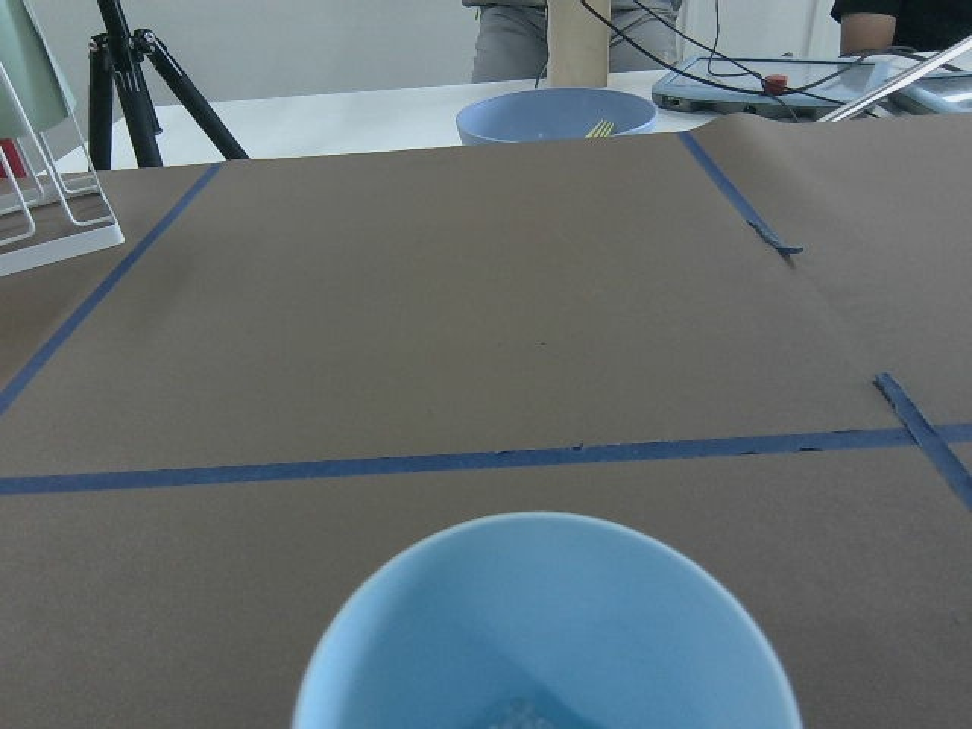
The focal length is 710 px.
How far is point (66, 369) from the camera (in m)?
0.355
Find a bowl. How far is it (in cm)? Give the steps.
Position in the image: (562, 113)
Opposite edges: (456, 120), (654, 106)
Apparent size = √((654 − 456)² + (120 − 106)²) = 198 px
Actual size ≈ 19.8 cm
Distance = focal length × actual size ÷ apparent size = 710 × 19.8 ÷ 198 = 71.0 cm
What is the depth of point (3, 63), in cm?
43.6
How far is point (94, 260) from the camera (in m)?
0.463
